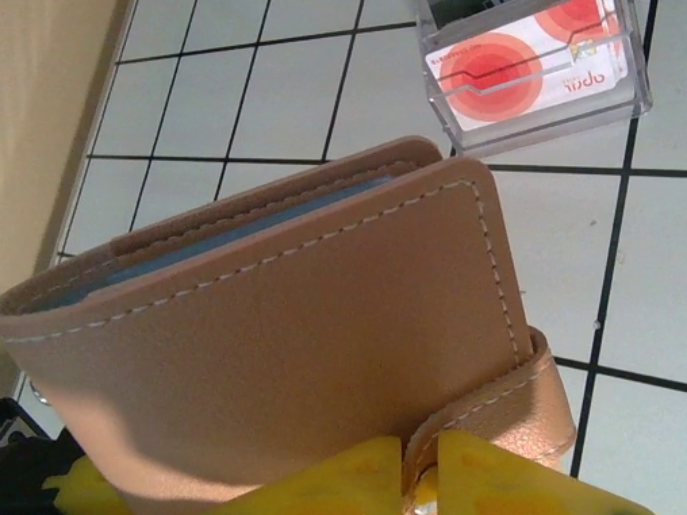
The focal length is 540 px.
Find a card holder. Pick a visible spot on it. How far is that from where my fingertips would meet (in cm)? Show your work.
Where the fingertips would meet: at (418, 464), depth ≈ 9.3 cm
Card holder: at (318, 312), depth ≈ 7.4 cm
Ahead = object depth - fingertip depth = 7.4 - 9.3 = -1.9 cm
Right of the fingertips ≈ -1.4 cm
Down from the fingertips ≈ -2.8 cm
Straight-line distance = sqrt(ahead^2 + right^2 + down^2) = sqrt((-1.9)^2 + (-1.4)^2 + (-2.8)^2) = 3.7 cm
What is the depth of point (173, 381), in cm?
7.5
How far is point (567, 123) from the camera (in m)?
0.286
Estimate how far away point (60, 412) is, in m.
0.080
